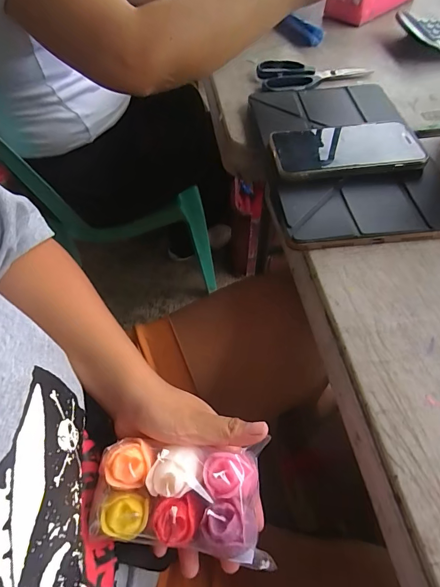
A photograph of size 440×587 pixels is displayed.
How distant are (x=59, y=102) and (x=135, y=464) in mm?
602

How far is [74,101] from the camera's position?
2.015ft

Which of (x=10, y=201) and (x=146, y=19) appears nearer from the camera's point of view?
(x=10, y=201)

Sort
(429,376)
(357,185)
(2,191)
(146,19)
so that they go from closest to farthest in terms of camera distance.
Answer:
(429,376) → (2,191) → (357,185) → (146,19)

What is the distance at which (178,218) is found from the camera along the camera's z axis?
890 mm

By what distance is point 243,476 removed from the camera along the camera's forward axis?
0.239 meters

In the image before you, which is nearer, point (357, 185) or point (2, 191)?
point (2, 191)

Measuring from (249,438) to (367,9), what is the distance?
0.757 metres

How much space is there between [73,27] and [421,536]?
1.879 feet

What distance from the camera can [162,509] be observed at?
235 millimetres

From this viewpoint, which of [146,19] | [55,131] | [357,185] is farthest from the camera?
[55,131]

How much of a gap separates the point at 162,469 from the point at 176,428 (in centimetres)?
2.9

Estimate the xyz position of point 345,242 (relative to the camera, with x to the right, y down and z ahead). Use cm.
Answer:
(11.8, -4.8, 33.6)

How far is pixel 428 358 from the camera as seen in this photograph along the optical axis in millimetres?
273

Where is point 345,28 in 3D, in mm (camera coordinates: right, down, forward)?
(219, -460, 635)

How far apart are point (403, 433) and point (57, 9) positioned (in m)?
0.542

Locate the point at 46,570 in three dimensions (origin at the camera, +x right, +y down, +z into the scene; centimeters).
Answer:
(-9.4, 15.0, 18.9)

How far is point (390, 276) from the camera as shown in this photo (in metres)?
0.319

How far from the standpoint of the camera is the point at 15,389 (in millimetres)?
202

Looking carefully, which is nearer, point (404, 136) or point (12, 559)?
point (12, 559)

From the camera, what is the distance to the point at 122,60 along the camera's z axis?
429 millimetres

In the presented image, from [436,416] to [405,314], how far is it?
8.4 cm

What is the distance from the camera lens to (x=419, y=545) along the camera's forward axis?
0.209 meters
